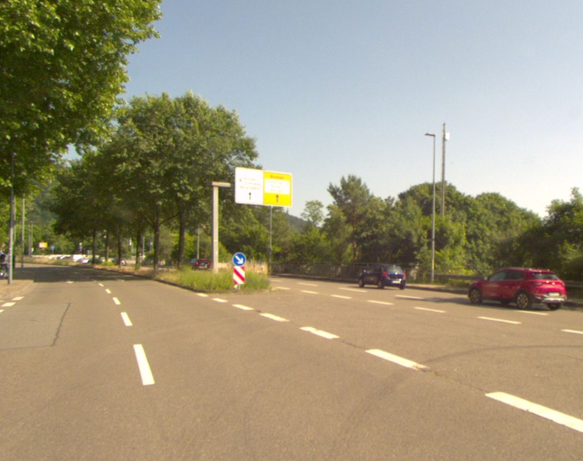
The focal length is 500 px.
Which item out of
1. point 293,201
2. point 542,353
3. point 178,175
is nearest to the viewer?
point 542,353

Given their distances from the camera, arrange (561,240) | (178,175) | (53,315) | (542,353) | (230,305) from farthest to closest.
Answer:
(178,175), (561,240), (230,305), (53,315), (542,353)

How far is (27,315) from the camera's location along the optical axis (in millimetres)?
15304

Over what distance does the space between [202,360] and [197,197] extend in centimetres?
2838

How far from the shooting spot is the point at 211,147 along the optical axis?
1326 inches

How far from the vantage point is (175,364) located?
7.95 metres

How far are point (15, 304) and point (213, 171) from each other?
60.3ft

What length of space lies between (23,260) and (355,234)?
29733 millimetres

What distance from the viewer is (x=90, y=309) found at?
658 inches

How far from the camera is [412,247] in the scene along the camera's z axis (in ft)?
128

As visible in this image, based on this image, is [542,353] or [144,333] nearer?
[542,353]

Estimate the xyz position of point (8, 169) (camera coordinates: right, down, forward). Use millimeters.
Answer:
(-14838, -3188, 30314)

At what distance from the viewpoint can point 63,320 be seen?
13.9 m

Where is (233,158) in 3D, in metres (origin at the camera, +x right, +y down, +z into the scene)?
(-3.47, -4.75, 34.88)

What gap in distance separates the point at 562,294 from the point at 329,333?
29.5 ft

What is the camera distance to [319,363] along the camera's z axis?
7649mm

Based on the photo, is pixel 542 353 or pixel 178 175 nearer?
pixel 542 353

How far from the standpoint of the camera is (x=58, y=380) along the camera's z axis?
7207mm

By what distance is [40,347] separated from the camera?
32.2 ft

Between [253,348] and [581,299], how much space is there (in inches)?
469

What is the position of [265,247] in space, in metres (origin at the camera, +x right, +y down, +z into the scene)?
(-2.74, 2.35, 68.17)

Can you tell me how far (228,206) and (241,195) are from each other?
15.9 feet

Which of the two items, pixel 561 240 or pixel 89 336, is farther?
pixel 561 240
